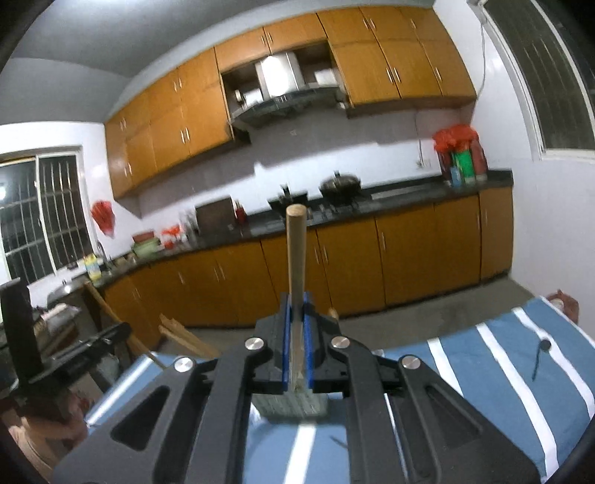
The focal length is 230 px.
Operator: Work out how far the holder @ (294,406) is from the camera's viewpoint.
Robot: Roughly 30.0 centimetres
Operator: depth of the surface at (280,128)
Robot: Roughly 181.8 centimetres
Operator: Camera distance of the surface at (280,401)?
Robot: Roughly 29.9 centimetres
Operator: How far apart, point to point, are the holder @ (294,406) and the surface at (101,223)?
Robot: Roughly 244.8 centimetres
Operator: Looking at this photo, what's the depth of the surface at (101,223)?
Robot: Roughly 168.0 centimetres
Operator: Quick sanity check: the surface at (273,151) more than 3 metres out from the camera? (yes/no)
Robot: No
